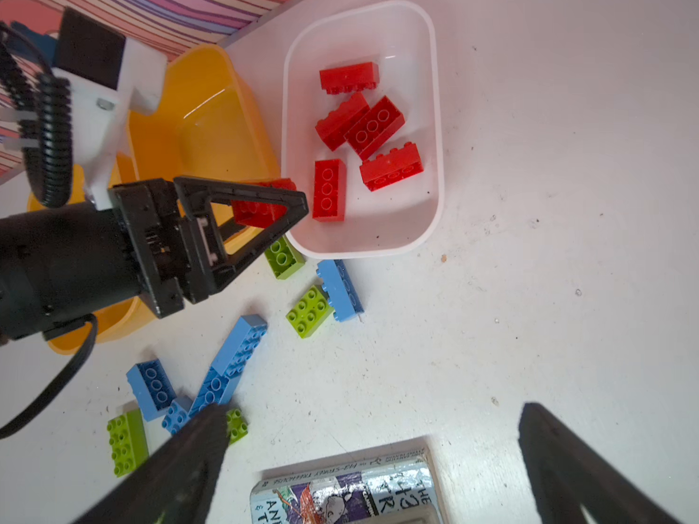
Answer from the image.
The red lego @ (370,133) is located 31.4 centimeters from the end effector's fingertips.
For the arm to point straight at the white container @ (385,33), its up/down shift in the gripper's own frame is 12.1 centimeters up.
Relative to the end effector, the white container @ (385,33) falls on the right.
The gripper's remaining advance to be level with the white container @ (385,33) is 35.5 centimeters.
